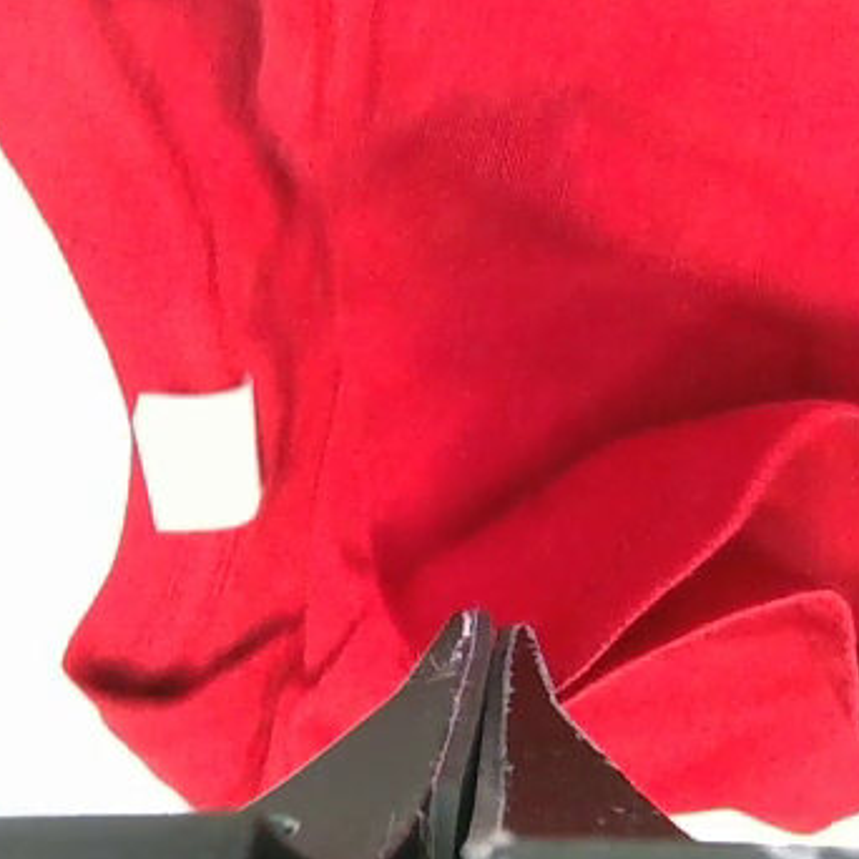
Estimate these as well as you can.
1. Which side of the image centre has room free of the red cloth seen at (x=782, y=244), right or left?
left
2. If the red cloth seen at (x=782, y=244) were knocked straight sideways toward the farther of the photo's left and right edges, which edge would it head for, left or right?
left
